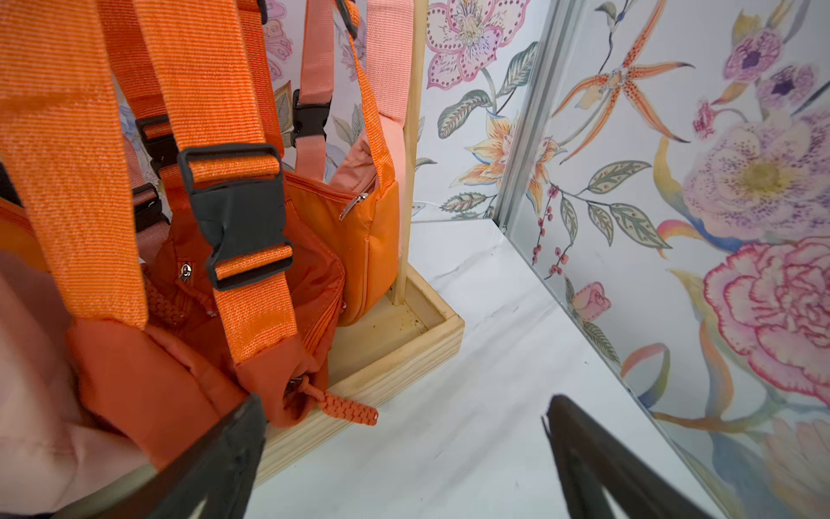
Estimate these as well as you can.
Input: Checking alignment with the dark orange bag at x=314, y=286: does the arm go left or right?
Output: left
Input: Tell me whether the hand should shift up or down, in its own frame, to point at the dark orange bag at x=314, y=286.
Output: down
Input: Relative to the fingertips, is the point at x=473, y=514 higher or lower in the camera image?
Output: lower
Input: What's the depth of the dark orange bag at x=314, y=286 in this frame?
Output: 0.299 m
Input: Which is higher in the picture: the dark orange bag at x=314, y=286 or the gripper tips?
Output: the dark orange bag at x=314, y=286
